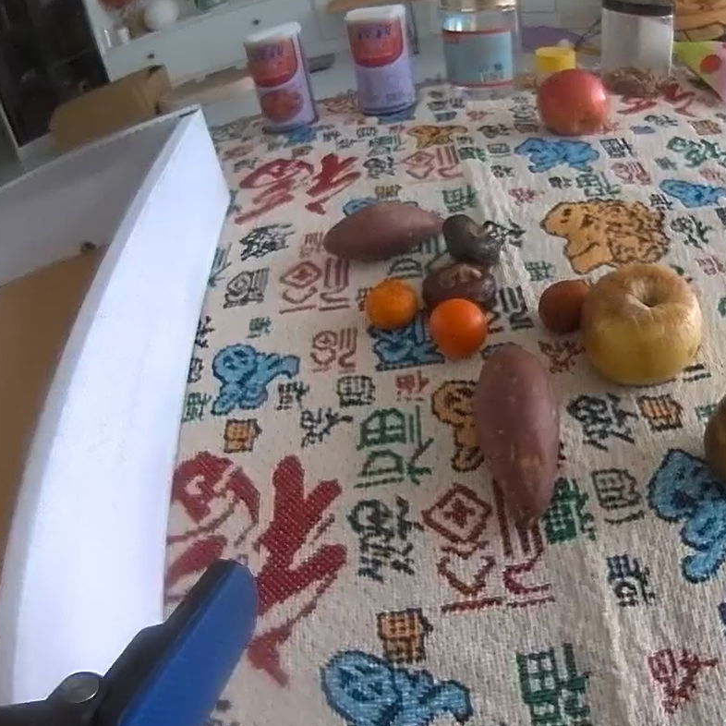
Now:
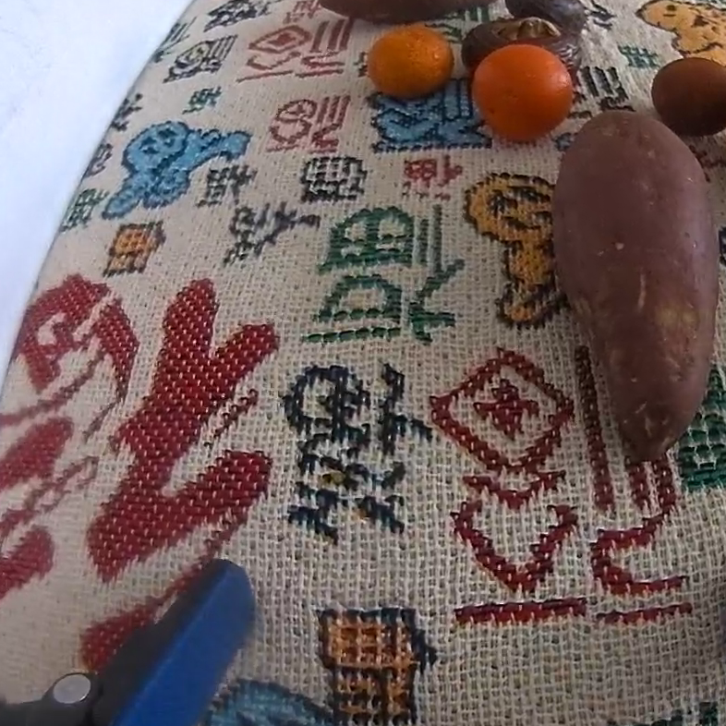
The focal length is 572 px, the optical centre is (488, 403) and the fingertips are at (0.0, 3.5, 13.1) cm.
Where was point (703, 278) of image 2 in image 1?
[545, 440]
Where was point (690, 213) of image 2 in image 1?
[535, 409]
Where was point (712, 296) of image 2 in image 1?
[554, 447]
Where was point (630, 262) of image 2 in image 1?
[506, 439]
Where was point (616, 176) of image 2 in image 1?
[498, 396]
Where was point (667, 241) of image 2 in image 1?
[523, 426]
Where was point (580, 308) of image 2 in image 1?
[488, 462]
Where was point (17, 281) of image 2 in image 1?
[165, 455]
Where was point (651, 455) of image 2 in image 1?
[528, 528]
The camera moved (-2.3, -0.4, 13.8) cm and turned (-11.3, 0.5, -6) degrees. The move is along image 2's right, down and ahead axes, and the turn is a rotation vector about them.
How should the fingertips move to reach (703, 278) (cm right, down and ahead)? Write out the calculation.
In image 1: (545, 440)
Lens distortion: too large to triangulate
Depth ≈ 11.5 cm
Right of the camera ≈ 4.6 cm
Down from the camera ≈ -2.7 cm
Offset = (right, down, depth) − fingertips = (4.6, -2.7, 11.5) − (0.0, 3.5, 13.1) = (4.6, -6.2, -1.6) cm
Between the fingers? no
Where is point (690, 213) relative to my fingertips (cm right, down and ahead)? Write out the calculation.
In image 1: (535, 409)
Lens distortion: too large to triangulate
Depth ≈ 11.4 cm
Right of the camera ≈ 4.4 cm
Down from the camera ≈ -4.1 cm
Offset = (right, down, depth) − fingertips = (4.4, -4.1, 11.4) − (0.0, 3.5, 13.1) = (4.4, -7.6, -1.7) cm
Between the fingers? no
